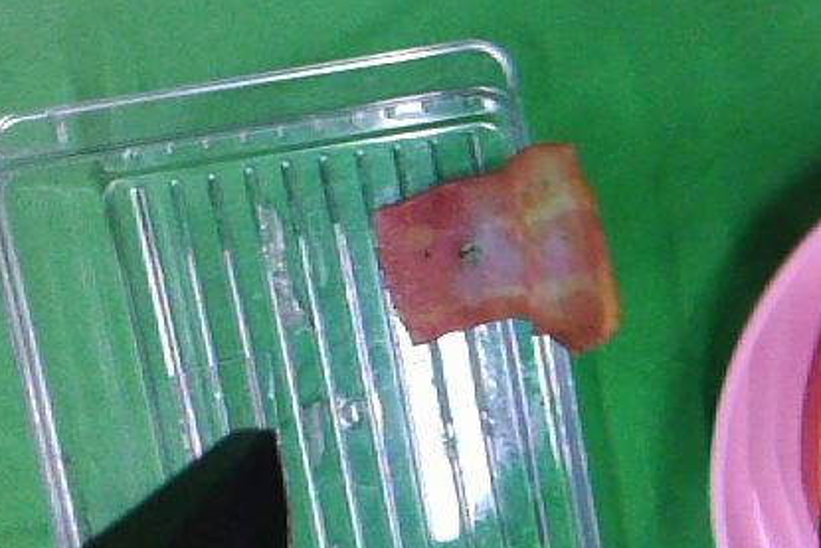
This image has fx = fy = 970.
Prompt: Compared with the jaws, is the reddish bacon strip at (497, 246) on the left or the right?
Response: Left

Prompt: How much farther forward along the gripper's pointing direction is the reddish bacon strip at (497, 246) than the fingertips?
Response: 16 centimetres

